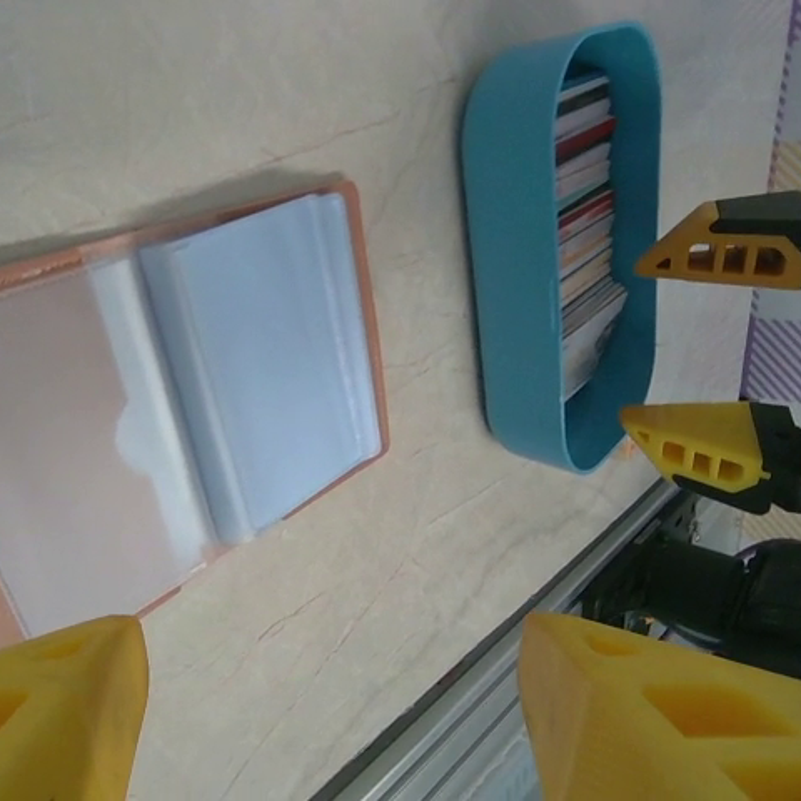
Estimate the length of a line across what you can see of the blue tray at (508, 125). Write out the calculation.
Real size ≈ 17.0 cm
Edge pixels: (560, 39), (560, 466)
Apparent size = 466 - 39 = 427 px
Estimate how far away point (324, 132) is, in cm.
21.4
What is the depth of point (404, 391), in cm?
27.0
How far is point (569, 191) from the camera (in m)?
0.284
